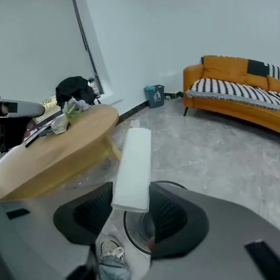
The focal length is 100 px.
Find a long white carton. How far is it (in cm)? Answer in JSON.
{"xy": [134, 164], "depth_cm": 10.2}
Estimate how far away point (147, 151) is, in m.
0.108
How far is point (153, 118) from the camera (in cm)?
121.0
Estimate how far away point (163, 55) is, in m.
1.290
